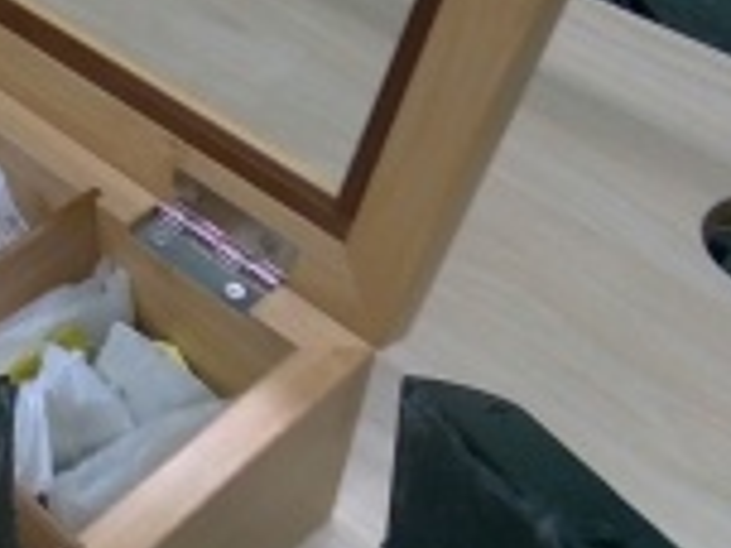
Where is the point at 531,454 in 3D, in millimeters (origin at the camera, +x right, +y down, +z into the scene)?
(12, 14, 85)

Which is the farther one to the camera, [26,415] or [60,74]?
[60,74]

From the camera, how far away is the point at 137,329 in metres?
0.270

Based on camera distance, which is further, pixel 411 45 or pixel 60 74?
pixel 60 74

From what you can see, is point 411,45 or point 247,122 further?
point 247,122

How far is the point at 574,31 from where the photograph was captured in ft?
1.506

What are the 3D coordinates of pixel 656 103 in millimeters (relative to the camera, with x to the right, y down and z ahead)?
(103, -62, 433)

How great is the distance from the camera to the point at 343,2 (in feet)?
0.770

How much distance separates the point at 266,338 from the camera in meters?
0.237

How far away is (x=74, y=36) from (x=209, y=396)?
10.0 cm

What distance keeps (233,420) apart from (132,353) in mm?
47

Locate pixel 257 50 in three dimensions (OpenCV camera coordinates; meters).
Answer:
(-0.025, -0.051, 0.246)

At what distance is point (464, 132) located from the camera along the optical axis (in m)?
0.213

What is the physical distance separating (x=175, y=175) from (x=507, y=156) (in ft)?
0.577

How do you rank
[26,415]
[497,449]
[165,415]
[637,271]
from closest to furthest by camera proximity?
1. [497,449]
2. [26,415]
3. [165,415]
4. [637,271]

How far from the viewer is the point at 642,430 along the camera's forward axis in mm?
327

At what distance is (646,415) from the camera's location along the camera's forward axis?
33.1 cm

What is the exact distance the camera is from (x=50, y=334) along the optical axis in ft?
0.791

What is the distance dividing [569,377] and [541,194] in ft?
0.262

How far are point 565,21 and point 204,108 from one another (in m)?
0.244

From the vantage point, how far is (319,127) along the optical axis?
0.240 metres

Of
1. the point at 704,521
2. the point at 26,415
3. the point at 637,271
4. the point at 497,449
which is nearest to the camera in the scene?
the point at 497,449

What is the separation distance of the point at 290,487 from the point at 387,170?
0.076m
